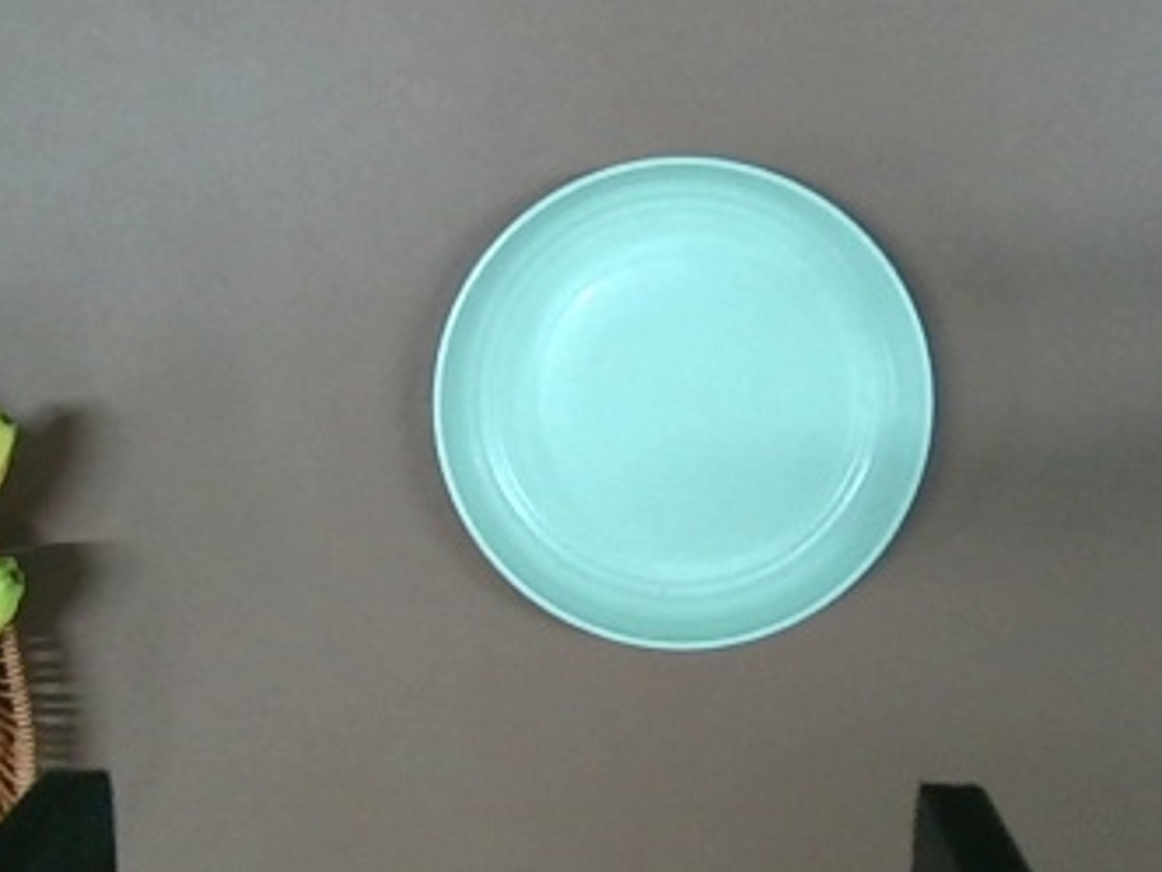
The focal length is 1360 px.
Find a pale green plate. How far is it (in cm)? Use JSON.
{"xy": [680, 365], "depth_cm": 55.9}
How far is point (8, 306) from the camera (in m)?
0.566
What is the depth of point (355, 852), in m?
0.590
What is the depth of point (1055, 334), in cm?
55.9
